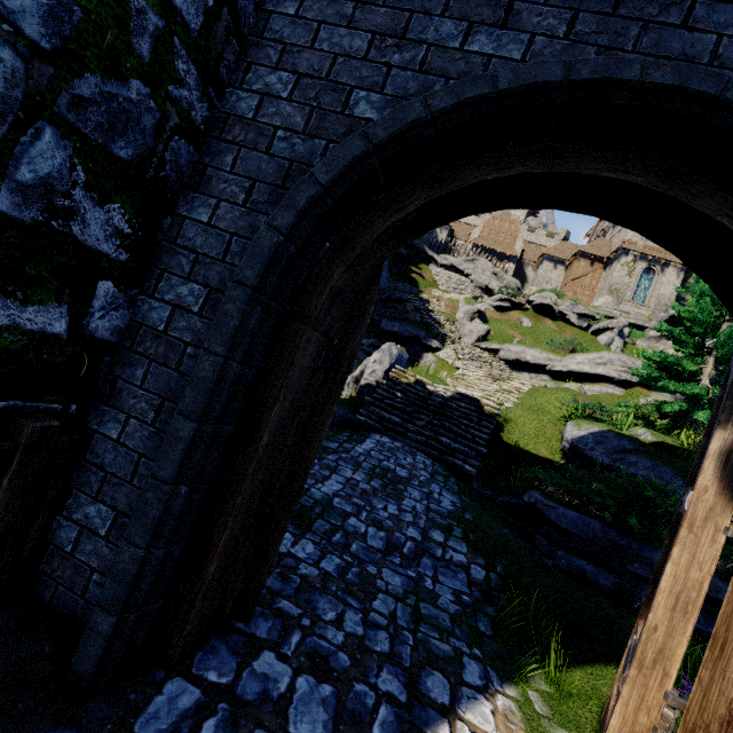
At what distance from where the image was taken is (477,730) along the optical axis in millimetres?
2586

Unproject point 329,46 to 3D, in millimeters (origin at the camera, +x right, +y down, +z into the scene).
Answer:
(-235, -2020, 2312)

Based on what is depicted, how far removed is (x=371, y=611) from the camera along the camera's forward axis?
346 cm

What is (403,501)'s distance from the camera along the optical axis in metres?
6.37

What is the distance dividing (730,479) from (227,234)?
3.43 meters

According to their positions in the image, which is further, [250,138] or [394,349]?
[394,349]

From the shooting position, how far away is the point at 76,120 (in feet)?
5.54

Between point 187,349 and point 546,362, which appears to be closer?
point 187,349

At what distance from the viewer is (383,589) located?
154 inches

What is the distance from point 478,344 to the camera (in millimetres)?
23719

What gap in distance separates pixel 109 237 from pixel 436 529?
5.55 metres

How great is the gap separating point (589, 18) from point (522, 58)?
41 centimetres

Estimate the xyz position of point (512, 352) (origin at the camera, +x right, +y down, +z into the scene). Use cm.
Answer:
(880, -86, 2208)

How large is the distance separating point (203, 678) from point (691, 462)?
11.3 m

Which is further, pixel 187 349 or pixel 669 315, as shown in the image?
pixel 669 315

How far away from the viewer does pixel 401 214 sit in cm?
218

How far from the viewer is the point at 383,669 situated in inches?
110

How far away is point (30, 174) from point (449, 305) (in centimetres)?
2890

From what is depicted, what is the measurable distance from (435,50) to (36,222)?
234 cm

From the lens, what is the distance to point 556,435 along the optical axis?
13.0 metres

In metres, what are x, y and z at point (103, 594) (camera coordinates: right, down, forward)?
(-1.36, 1.19, 1.90)

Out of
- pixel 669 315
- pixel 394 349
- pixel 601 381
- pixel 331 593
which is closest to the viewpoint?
pixel 331 593

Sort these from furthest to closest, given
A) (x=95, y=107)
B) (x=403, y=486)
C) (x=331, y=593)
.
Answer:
(x=403, y=486), (x=331, y=593), (x=95, y=107)
